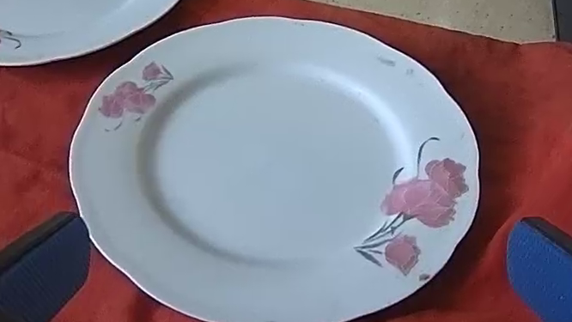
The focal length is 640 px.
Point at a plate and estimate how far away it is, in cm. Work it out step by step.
Pixel: (276, 174)
Edge pixels: (70, 151), (477, 197)
Size in the image = sqrt((477 - 70)^2 + (197 - 151)^2) = 410 px
True size: about 17.6 cm
Distance = focal length * true size / size in the image = 640 * 17.6 / 410 = 27.5 cm
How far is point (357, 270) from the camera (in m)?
0.233
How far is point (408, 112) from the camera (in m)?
0.299
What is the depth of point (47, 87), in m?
0.315
